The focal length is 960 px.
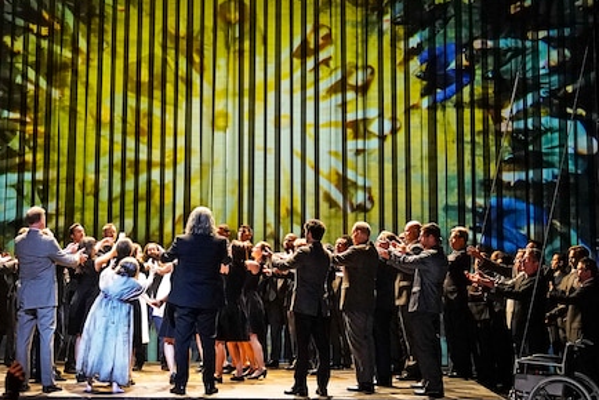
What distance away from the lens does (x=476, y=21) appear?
43.0ft

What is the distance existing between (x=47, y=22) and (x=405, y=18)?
4.88 metres

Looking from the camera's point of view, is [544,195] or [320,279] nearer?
[320,279]

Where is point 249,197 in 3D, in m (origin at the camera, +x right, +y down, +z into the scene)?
(-0.68, -0.03, 12.92)

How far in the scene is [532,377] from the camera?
7156mm

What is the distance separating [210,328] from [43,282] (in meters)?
1.46

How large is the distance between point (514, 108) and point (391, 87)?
5.33 feet

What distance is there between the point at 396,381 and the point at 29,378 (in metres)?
3.69

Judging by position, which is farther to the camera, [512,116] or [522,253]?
[512,116]

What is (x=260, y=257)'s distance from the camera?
10708mm

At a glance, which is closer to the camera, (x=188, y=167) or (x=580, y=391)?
(x=580, y=391)

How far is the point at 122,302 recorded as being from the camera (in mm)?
8237

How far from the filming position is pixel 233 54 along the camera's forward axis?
519 inches

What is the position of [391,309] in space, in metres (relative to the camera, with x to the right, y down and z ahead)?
(0.86, 1.04, 9.23)

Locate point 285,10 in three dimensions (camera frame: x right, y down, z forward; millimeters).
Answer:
(-204, -2612, 13281)

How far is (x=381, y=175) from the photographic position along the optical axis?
12.9m

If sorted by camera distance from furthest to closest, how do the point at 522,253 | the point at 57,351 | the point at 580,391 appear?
the point at 57,351, the point at 522,253, the point at 580,391

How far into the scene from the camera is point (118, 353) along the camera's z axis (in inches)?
326

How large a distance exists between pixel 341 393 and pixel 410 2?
6548 mm

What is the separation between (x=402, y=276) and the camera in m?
9.58

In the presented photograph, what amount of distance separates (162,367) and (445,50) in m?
5.63

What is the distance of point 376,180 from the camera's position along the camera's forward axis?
12.9 metres

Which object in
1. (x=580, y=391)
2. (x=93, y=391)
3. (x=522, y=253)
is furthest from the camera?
(x=522, y=253)
